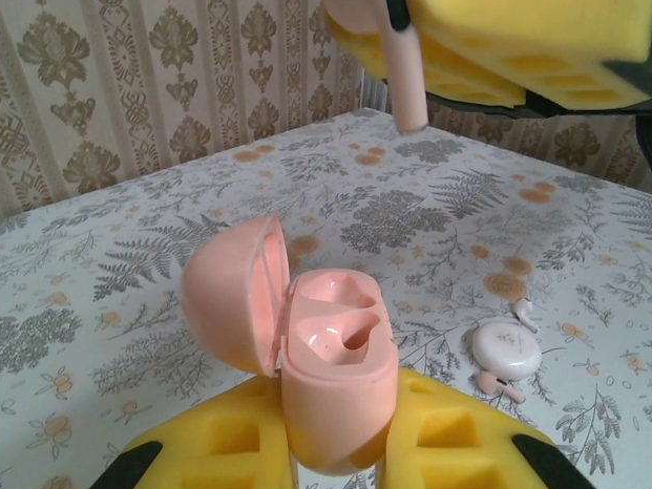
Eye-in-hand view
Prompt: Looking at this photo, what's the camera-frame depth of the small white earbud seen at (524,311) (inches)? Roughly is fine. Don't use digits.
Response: Fourteen inches.

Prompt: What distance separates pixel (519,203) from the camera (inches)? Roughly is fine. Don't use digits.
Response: Twenty-one inches.

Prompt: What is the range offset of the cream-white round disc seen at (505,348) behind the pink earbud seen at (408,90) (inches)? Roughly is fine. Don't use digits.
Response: Nine inches.

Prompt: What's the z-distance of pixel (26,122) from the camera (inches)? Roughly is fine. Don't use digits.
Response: Seventeen inches.

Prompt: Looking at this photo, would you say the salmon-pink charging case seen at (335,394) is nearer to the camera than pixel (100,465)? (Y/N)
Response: Y.

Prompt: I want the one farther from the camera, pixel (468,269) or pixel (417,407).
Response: Pixel (468,269).

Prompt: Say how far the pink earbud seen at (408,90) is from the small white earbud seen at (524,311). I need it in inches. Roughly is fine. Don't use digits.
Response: Thirteen inches.

